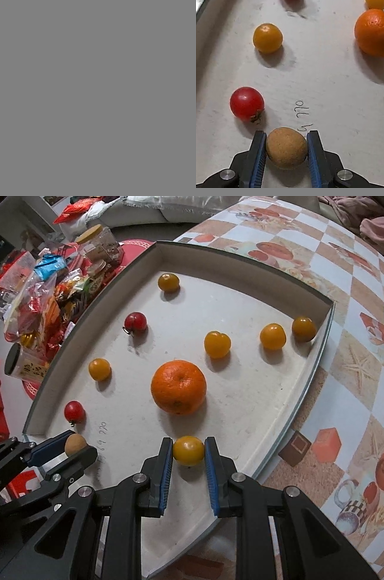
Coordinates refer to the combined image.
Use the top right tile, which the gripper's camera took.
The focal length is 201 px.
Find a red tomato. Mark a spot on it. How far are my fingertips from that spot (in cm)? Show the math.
Where the fingertips would meet: at (286, 137), depth ≈ 13.1 cm
Red tomato: at (247, 104), depth ≈ 11.8 cm
Ahead = object depth - fingertip depth = 11.8 - 13.1 = -1.3 cm
Right of the fingertips ≈ -2.4 cm
Down from the fingertips ≈ -2.3 cm
Total distance = √(ahead² + right² + down²) = √((-1.3)² + (-2.4)² + (-2.3)²) = 3.6 cm
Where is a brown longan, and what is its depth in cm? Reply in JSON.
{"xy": [286, 148], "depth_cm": 10.5}
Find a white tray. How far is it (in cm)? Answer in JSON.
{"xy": [207, 0], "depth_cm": 12.8}
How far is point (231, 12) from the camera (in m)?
0.16
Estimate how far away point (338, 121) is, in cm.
13.8
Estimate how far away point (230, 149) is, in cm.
12.8
